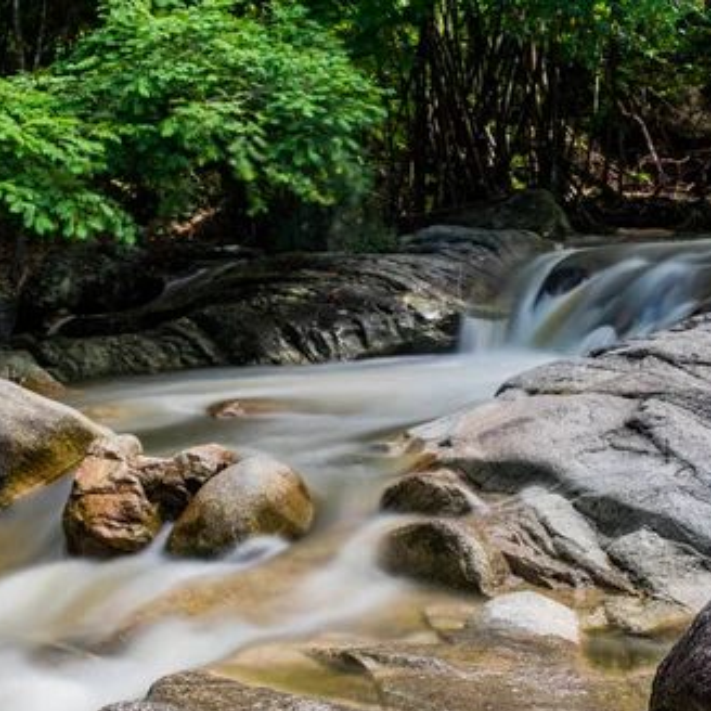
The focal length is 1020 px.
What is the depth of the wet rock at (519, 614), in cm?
355.1
